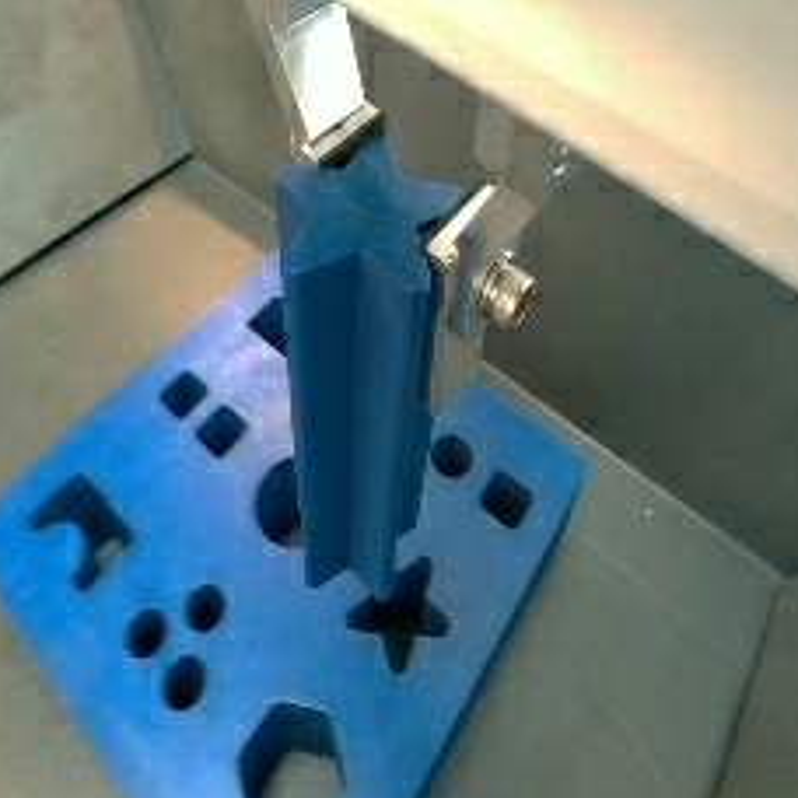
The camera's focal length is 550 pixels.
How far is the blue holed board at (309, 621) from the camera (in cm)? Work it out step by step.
Physical size: about 23.1 cm
Edge pixels: (48, 456), (459, 716)
Apparent size = sqrt((459 - 48)^2 + (716 - 456)^2) = 486 px
Distance from the camera = focal length * physical size / apparent size = 550 * 23.1 / 486 = 26.1 cm
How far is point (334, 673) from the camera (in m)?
0.23
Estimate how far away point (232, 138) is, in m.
0.49
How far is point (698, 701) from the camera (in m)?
0.28
